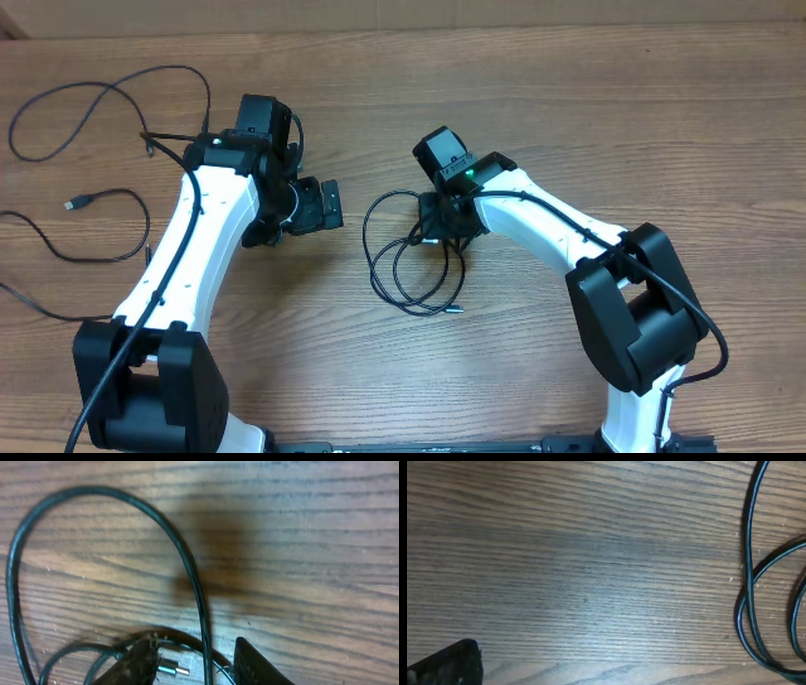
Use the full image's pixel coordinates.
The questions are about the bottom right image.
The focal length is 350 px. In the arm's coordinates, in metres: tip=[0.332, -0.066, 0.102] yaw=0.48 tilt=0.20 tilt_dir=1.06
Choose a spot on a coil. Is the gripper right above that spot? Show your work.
Coil: pixel (769, 508)
Where the gripper would land: (618, 534)
Gap right in the image ≈ 0.091 m
Gap up in the image ≈ 0.012 m
Image right, in the arm's axes = (cos(yaw), sin(yaw)) = (cos(0.48), sin(0.48)) = (0.887, 0.462)
Image up, in the arm's axes = (-sin(yaw), cos(yaw)) = (-0.462, 0.887)
Move = gap right * image right + gap up * image up = 0.091 * (0.887, 0.462) + 0.012 * (-0.462, 0.887) = (0.075, 0.053) m
Target = tip + move = (0.332, -0.066) + (0.075, 0.053) = (0.407, -0.013) m
Distance to move = sqrt(0.075^2 + 0.053^2) = 0.092 m
Lined up (within 0.02 m)? 0.092 >= 0.02, so no
